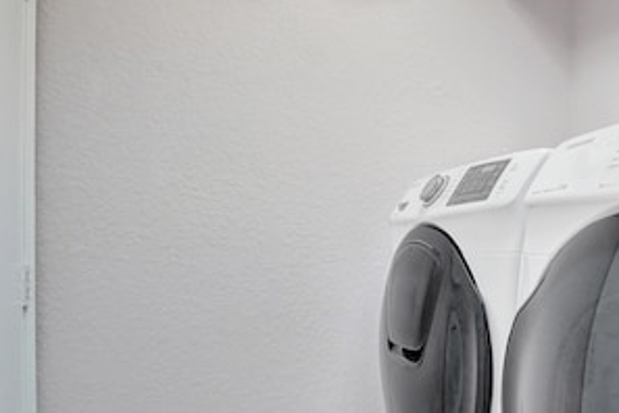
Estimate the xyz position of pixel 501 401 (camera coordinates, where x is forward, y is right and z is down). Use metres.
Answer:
(0.88, 0.33, 0.33)

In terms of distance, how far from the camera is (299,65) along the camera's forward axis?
1729mm

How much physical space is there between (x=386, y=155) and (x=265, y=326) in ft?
2.12

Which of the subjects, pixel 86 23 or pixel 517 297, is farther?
pixel 86 23

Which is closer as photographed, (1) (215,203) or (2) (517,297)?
(2) (517,297)

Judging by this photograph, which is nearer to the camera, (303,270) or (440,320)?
(440,320)

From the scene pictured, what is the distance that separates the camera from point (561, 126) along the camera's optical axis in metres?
1.90

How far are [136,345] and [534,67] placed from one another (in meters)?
1.57

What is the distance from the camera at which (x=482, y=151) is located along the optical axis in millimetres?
1833

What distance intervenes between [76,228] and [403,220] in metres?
0.87

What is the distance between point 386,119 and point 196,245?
27.2 inches

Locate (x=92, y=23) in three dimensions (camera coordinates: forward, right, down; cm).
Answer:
(163, -55, -47)

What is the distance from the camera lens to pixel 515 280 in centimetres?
87

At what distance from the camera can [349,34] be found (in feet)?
5.79

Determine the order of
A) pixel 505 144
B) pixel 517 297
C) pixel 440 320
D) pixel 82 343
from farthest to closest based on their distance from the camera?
1. pixel 505 144
2. pixel 82 343
3. pixel 440 320
4. pixel 517 297

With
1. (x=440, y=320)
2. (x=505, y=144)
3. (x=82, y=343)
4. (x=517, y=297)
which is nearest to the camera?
(x=517, y=297)

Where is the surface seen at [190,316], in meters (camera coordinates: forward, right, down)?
(1.63, -0.32, 0.31)

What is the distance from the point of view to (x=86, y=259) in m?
1.59

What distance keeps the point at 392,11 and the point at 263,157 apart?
637mm

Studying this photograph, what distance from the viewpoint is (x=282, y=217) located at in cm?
170

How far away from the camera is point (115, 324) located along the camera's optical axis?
5.23 feet

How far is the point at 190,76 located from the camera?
167 centimetres

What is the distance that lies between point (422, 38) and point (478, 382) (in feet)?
4.03
